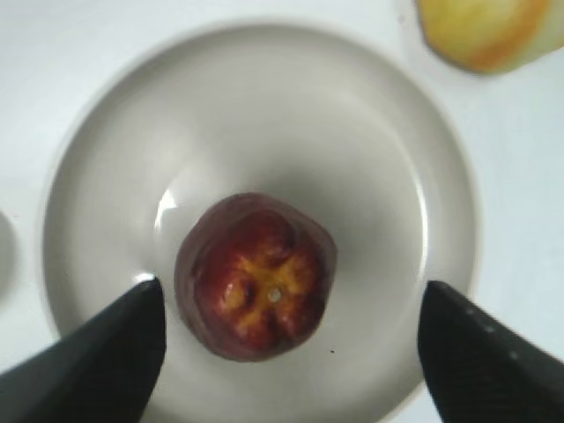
what is distance of the plate seen at (380, 158) to the camera
[centimetres]
Answer: 27.3 centimeters or so.
I'm checking: the point at (531, 107) further than 20 centimeters from the camera?
Answer: yes
From the camera, how far is the point at (536, 183) (centimetres)?
Answer: I'd estimate 28.9 centimeters.
Give me the range from the camera to the point at (304, 407). [centimetres]
Answer: Looks like 25.5 centimeters.
What is the depth value of the point at (246, 66) (centimetres)?
Answer: I'd say 25.5 centimeters.
